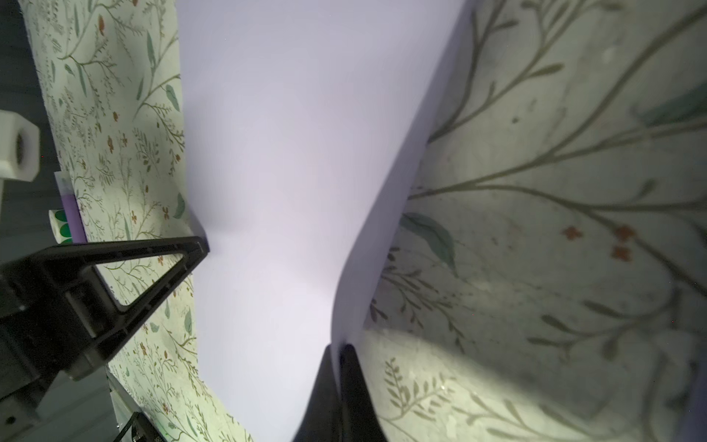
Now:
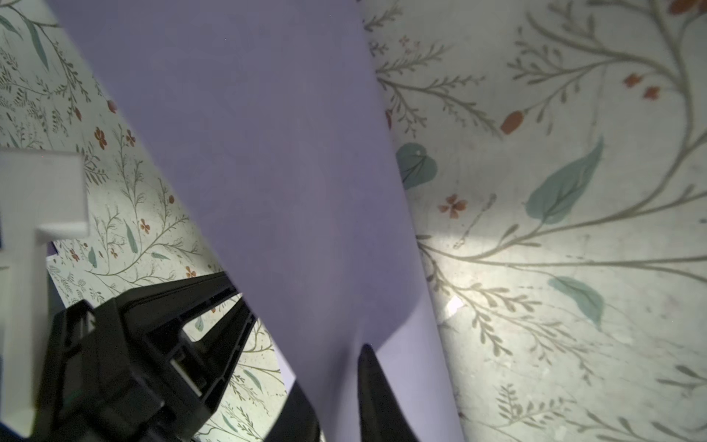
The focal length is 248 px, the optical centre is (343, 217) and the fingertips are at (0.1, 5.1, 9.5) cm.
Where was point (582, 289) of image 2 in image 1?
[429, 225]
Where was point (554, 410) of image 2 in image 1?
[438, 392]
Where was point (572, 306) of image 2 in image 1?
[425, 248]
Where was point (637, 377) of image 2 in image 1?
[506, 336]
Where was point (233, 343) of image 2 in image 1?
[145, 301]
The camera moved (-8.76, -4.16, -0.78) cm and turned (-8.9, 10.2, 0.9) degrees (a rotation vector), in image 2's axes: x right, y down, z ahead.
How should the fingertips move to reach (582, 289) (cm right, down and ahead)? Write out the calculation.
Match in image 1: (429, 225)
Lens distortion: small
Without the rotation = (429, 225) rotated by (8.9, -10.2, -0.9) degrees = (382, 186)
Shift in x = 382 − 582 = -200 px
Pixels from centre = 382 − 343 = 39 px
Depth = (focal length × move right − pixels from centre × move ahead) ÷ shift = (248 × (-8.76) − 39 × (-0.78)) ÷ (-200) = (-2172.48 − (-30.42)) ÷ (-200) = -2142.06 ÷ (-200) = 10.7 cm
Right of the camera ≈ 10.4 cm
Down from the camera ≈ 2.9 cm
From the fingertips = (right, down, depth) − fingertips = (10.4, 2.9, 10.7) − (0.1, 5.1, 9.5) = (10.3, -2.2, 1.2) cm
Is that point where the fingertips would close? no
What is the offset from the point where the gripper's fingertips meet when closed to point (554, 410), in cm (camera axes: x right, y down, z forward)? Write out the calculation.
Match in image 1: (438, 392)
Lens distortion: small
Without the rotation = (438, 392) rotated by (8.9, -10.2, -0.9) degrees = (386, 332)
Shift in x = 386 − 554 = -168 px
Pixels from centre = 386 − 343 = 43 px
Depth = (focal length × move right − pixels from centre × move ahead) ÷ shift = (248 × (-8.76) − 43 × (-0.78)) ÷ (-168) = (-2172.48 − (-33.54)) ÷ (-168) = -2138.94 ÷ (-168) = 12.7 cm
Right of the camera ≈ 10.9 cm
Down from the camera ≈ 9.3 cm
From the fingertips = (right, down, depth) − fingertips = (10.9, 9.3, 12.7) − (0.1, 5.1, 9.5) = (10.8, 4.2, 3.2) cm
Is that point where the fingertips would close? no
